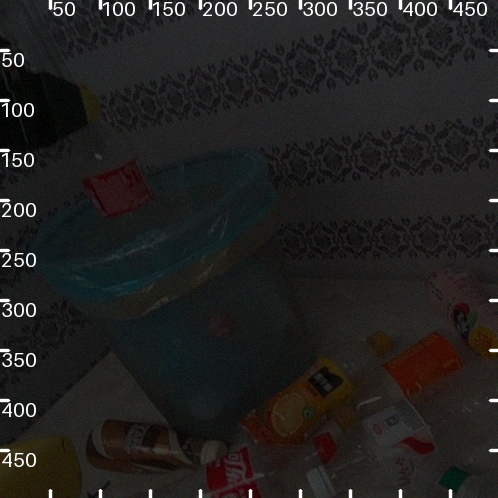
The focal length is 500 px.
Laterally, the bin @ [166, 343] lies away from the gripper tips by 0.148 m to the left.
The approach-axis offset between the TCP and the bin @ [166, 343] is 0.340 m.
